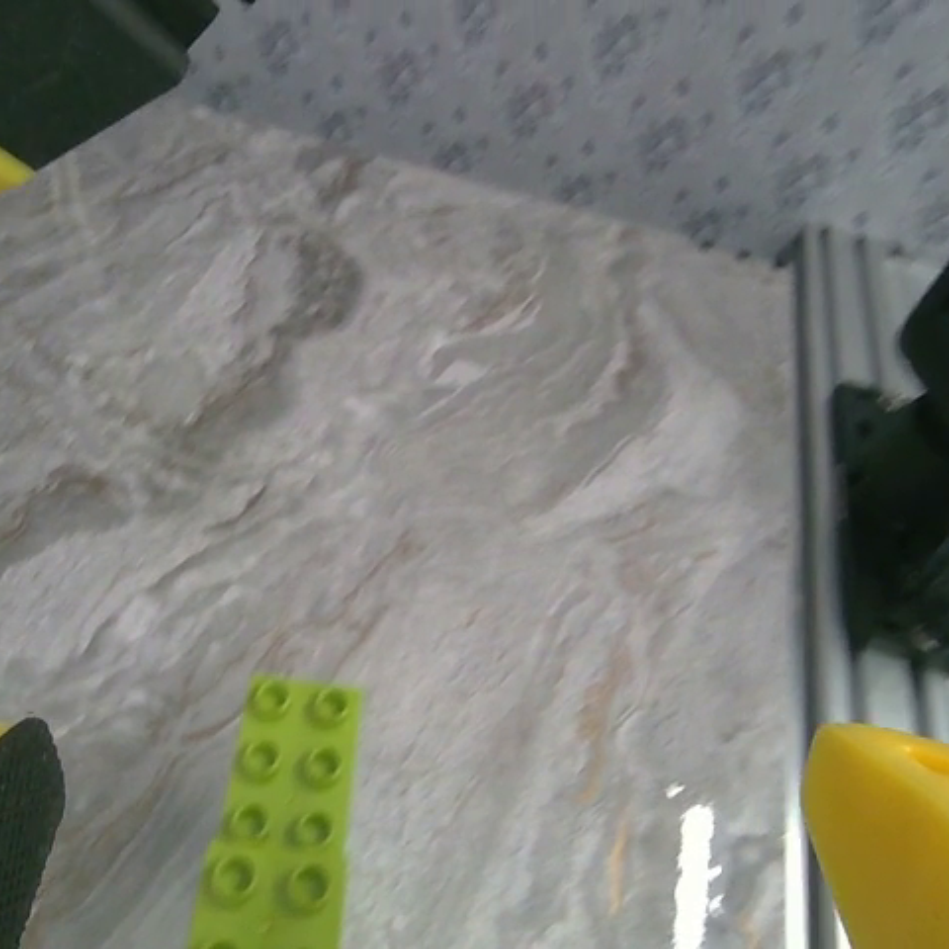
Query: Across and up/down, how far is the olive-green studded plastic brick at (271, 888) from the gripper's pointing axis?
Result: 3.3 centimetres to the left and 8.1 centimetres down
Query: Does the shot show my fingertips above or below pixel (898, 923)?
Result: above
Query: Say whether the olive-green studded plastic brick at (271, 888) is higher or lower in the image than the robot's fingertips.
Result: lower
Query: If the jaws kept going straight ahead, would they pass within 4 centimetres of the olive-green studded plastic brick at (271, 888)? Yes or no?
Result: no
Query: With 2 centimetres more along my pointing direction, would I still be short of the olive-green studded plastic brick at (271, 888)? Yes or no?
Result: yes
